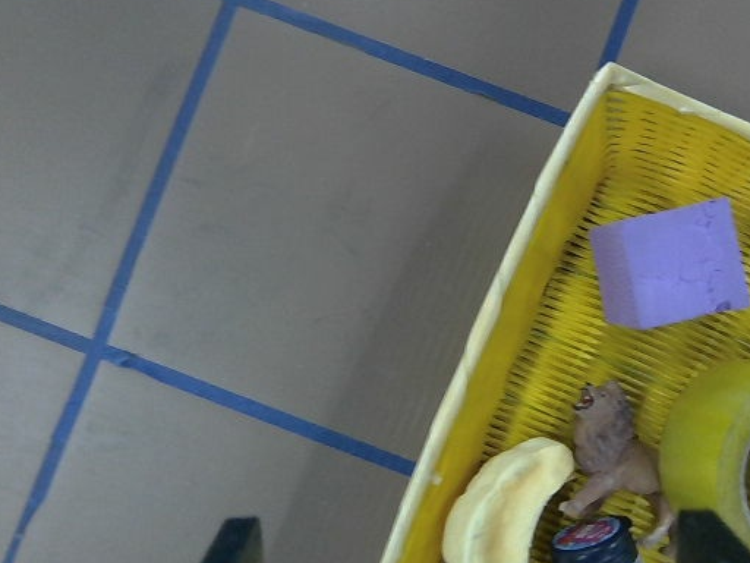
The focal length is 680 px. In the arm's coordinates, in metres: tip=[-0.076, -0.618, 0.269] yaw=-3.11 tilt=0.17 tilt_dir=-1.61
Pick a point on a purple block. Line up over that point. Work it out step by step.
Purple block: at (670, 267)
Going straight down, the gripper lands at: (438, 424)
Error right in the image ≈ 0.121 m
Error up in the image ≈ 0.077 m
Image right, in the arm's axes = (cos(yaw), sin(yaw)) = (cos(-3.11), sin(-3.11)) = (-1.000, -0.032)
Image up, in the arm's axes = (-sin(yaw), cos(yaw)) = (0.032, -1.000)
Move = error right * image right + error up * image up = 0.121 * (-1.000, -0.032) + 0.077 * (0.032, -1.000) = (-0.119, -0.081) m
Goal = tip + move = (-0.076, -0.618) + (-0.119, -0.081) = (-0.195, -0.699) m
Distance to move = sqrt((-0.119)^2 + (-0.081)^2) = 0.144 m
Already lined up (within 0.02 m)? 0.144 >= 0.02, so no
